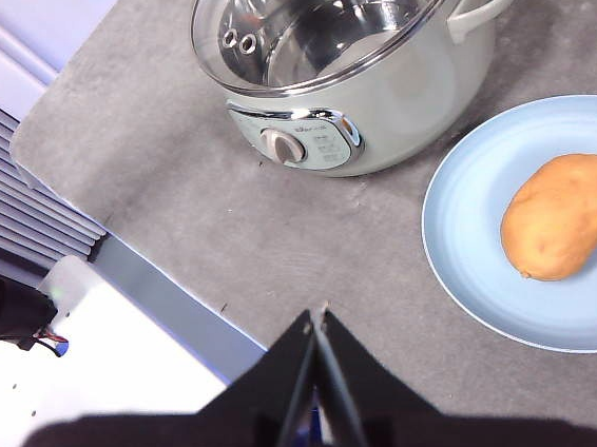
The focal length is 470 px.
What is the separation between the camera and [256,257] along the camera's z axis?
0.466 m

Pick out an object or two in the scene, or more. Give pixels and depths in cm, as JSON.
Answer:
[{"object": "plate", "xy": [466, 265], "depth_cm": 36.6}, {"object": "steamer", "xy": [392, 96], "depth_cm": 35.1}, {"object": "potato", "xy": [560, 216], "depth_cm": 30.0}]

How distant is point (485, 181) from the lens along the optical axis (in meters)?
0.389

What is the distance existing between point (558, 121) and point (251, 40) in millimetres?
282

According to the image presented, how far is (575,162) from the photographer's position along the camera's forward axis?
0.313 m

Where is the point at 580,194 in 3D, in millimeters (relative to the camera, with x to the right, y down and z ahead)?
(181, -19, 300)

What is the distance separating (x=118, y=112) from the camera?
0.677 meters

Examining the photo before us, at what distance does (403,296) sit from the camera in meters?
0.384

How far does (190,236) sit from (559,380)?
0.366 m

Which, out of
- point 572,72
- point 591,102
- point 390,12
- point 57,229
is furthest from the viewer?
point 57,229

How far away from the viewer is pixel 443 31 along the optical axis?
334mm

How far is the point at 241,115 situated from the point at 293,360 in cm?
32.9

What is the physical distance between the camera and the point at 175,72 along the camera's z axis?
66.0 centimetres

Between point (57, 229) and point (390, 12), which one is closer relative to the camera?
point (390, 12)

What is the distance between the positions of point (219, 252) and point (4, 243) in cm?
128.5

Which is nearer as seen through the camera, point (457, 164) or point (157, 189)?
point (457, 164)

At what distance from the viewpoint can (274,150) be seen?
0.394 metres

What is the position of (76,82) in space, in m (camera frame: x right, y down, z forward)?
(-0.345, -0.219, 0.760)
